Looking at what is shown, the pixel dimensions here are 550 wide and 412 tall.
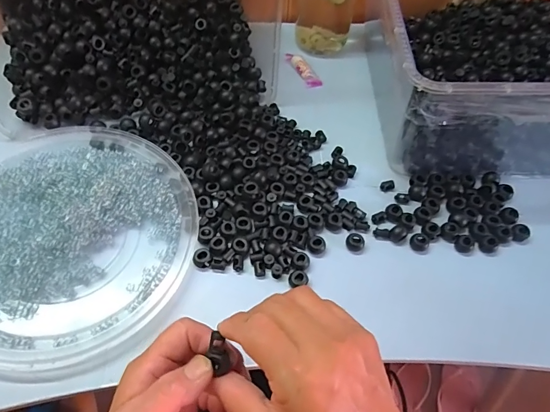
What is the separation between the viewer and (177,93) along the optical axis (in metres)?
0.45

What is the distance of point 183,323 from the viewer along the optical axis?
0.26m

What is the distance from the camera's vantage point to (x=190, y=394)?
0.23 meters

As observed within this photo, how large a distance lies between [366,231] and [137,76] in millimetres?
305

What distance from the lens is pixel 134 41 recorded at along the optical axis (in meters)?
0.45

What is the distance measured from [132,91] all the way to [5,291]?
0.795ft

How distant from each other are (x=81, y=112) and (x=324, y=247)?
29.7 centimetres

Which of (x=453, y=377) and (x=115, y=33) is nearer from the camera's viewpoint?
(x=115, y=33)

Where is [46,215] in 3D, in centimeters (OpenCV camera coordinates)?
(-21.2, 0.8, 36.7)

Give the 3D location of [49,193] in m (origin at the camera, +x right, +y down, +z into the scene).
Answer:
(-0.213, -0.012, 0.374)

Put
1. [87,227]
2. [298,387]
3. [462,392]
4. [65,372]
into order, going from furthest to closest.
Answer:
[462,392] → [87,227] → [65,372] → [298,387]

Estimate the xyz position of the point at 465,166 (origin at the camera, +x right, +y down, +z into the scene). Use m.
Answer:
(0.203, -0.042, 0.423)

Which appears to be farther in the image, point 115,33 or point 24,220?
point 115,33

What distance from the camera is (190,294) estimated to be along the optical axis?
36.0 centimetres

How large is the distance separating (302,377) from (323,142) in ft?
0.98

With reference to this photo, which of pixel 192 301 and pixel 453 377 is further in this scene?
pixel 453 377

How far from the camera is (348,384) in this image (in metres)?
0.22

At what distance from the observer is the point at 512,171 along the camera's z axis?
434 millimetres

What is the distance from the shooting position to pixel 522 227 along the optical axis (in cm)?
39.0

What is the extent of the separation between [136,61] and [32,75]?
10.8 centimetres

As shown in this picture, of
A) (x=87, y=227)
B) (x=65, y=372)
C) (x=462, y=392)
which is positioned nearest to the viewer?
(x=65, y=372)

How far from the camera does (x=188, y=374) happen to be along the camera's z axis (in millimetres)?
240

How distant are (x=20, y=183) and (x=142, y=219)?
4.81 inches
